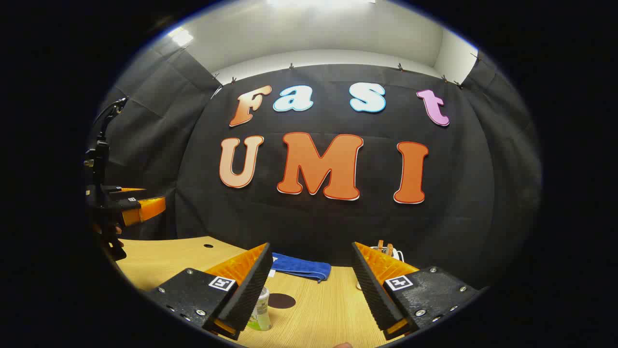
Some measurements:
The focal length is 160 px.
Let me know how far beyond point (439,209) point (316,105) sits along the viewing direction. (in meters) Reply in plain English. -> The difference in camera distance, point (316,105) minus point (439,209), is 0.222m.
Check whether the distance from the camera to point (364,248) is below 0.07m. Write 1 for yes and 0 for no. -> 0
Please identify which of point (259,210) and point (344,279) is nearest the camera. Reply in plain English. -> Comparing point (259,210) and point (344,279), the smaller distance from the camera belongs to point (344,279).
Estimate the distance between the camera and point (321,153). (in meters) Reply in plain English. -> As far as I can tell, point (321,153) is 0.645m from the camera.
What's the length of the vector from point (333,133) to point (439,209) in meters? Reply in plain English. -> distance from point (333,133) to point (439,209) is roughly 0.614m
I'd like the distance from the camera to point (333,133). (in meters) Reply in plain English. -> The estimated depth of point (333,133) from the camera is 0.652m.
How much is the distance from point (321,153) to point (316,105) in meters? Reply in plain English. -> The actual distance between point (321,153) and point (316,105) is close to 0.306m.
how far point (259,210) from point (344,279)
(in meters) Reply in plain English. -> The real-world distance between point (259,210) and point (344,279) is approximately 0.500m.
